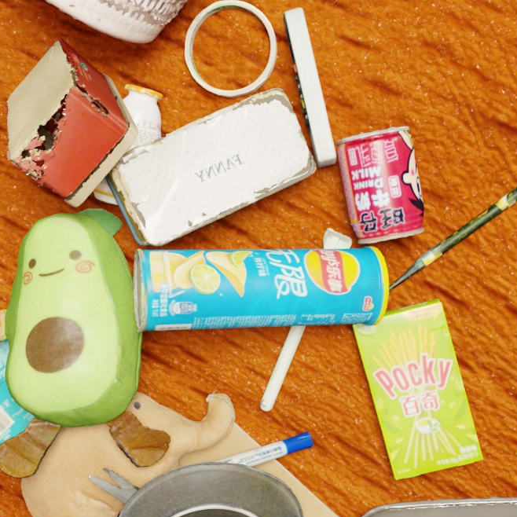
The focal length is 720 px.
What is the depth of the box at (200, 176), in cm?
62.9
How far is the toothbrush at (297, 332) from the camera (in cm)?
69.0
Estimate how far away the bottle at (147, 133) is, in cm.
66.7
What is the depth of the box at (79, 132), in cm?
61.3
